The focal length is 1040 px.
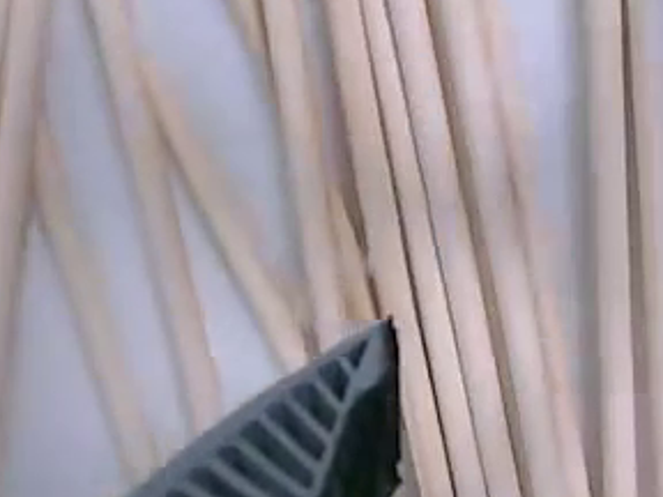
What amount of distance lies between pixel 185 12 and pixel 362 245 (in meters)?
0.051

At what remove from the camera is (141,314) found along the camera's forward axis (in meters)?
0.205

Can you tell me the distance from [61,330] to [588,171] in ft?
0.346

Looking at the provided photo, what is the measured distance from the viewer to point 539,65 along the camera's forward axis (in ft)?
0.555

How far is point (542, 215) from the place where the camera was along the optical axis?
17.7cm

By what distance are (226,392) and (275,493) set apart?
103 millimetres

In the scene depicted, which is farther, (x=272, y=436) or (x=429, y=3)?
(x=429, y=3)

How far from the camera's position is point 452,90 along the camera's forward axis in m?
0.174

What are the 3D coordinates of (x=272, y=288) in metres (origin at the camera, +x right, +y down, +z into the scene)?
(-0.011, 0.007, 0.198)

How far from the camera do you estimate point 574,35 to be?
6.55 inches

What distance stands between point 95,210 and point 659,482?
11.5cm

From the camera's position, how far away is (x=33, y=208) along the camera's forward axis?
20.2 cm

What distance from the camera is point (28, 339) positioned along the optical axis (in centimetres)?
21.2

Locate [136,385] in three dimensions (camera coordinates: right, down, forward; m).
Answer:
(-0.037, 0.026, 0.210)

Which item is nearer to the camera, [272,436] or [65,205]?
[272,436]

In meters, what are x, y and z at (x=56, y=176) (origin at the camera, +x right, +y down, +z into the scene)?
(-0.050, -0.014, 0.198)

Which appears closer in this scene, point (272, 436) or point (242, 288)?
point (272, 436)

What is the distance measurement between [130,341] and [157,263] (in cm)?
1.8

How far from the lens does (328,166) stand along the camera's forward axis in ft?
0.615

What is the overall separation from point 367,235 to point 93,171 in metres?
0.052

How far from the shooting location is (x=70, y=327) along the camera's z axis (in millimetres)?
209
